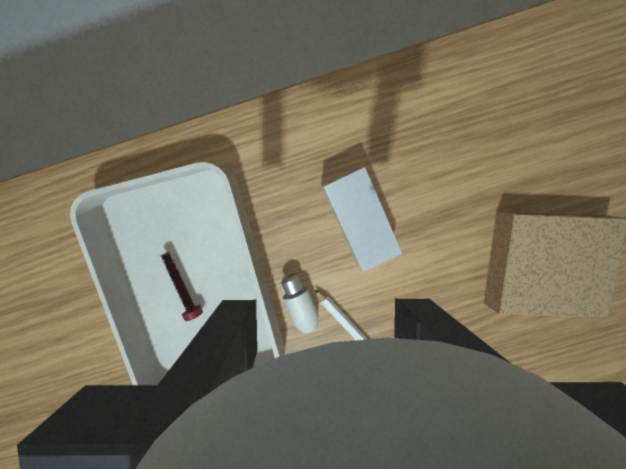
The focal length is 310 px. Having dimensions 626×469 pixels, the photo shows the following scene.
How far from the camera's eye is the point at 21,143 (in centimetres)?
99.2

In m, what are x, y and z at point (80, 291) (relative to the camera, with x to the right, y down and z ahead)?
(-0.186, 0.045, 0.240)

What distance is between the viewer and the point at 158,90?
0.990 m

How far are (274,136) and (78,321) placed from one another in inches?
8.52

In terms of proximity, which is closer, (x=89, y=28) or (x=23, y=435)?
(x=23, y=435)

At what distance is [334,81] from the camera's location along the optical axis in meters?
0.225

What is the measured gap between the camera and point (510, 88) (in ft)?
0.764

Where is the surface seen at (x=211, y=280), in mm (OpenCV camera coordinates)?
(-80, 36, 241)

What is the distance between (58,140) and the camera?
99.6 cm

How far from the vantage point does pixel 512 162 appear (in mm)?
242

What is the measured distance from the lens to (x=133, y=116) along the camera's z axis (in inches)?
39.31

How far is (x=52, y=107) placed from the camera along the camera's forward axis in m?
0.979

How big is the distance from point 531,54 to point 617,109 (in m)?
0.078

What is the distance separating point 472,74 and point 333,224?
0.484 ft

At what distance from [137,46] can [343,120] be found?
107.2cm

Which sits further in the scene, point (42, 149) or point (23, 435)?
point (42, 149)

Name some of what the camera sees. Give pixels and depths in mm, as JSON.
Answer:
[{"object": "bolt", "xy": [182, 290], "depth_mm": 230}, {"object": "box", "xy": [554, 264], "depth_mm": 235}, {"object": "tray", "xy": [196, 250], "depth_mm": 236}, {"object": "block", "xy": [361, 219], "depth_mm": 215}, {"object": "plug", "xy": [299, 303], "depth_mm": 229}, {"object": "pencil", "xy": [341, 317], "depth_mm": 247}]
